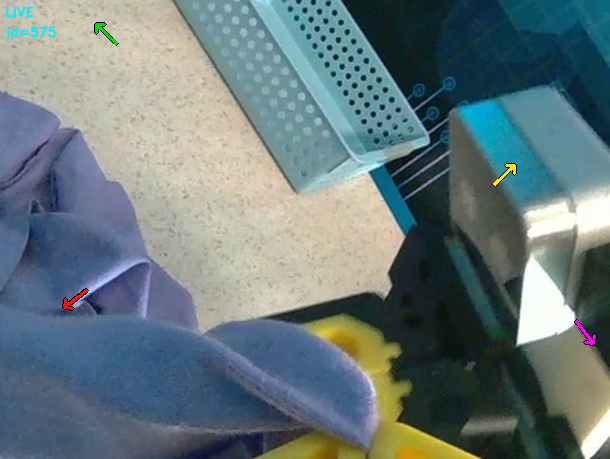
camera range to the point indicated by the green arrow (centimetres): 54.9
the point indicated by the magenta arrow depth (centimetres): 12.1
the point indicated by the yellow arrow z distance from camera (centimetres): 11.2
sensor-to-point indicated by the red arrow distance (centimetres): 33.4
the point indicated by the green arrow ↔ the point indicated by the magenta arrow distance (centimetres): 53.3
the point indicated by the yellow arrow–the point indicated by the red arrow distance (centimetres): 28.5
